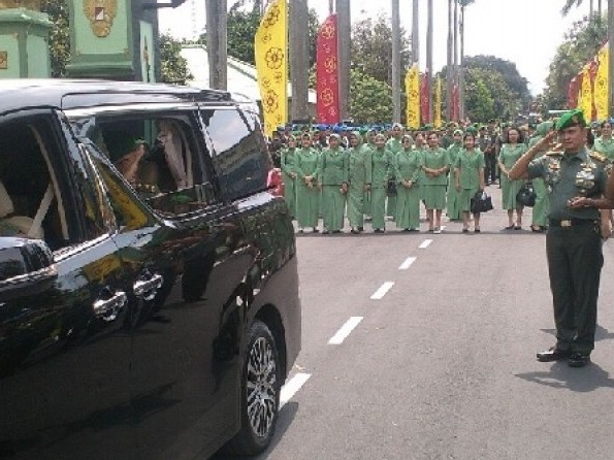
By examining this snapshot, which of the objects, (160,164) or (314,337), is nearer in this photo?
(160,164)

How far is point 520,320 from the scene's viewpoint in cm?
939

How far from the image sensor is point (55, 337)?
3.19 metres

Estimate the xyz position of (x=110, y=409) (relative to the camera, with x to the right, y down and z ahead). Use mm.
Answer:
(-712, 654, 3502)

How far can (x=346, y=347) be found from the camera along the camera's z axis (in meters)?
8.29

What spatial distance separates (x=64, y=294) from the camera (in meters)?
3.30

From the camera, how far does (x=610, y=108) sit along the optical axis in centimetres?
4562

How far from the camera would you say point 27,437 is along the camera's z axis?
2997 mm

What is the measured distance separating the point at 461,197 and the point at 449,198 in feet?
2.18

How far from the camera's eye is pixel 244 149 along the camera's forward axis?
568 cm

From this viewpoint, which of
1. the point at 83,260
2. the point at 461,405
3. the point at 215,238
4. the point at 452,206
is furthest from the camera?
the point at 452,206

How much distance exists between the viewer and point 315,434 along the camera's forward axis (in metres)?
5.78

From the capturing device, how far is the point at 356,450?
546 cm

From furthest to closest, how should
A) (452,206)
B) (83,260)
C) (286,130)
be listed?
(286,130) > (452,206) > (83,260)

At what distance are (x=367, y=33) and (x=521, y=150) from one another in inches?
2449

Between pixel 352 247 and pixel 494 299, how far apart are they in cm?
622

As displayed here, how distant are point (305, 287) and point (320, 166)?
827 cm

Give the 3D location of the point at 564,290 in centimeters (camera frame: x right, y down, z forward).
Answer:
(206, 48, 756)

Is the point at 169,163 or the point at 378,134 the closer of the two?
the point at 169,163

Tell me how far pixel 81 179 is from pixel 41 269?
73cm

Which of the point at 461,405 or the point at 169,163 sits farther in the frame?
the point at 461,405

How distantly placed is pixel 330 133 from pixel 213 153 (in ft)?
57.5

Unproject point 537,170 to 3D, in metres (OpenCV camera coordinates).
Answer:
(1.86, -0.48, 7.69)
